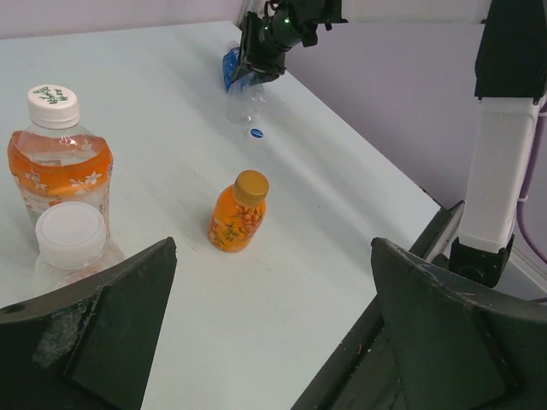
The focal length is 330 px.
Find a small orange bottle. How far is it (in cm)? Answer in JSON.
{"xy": [240, 209], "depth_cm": 39.7}
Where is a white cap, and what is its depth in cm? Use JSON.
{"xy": [71, 230], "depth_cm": 17.4}
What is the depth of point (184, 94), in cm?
62.3
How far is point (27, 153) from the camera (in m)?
0.239
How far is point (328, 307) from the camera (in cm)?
46.8
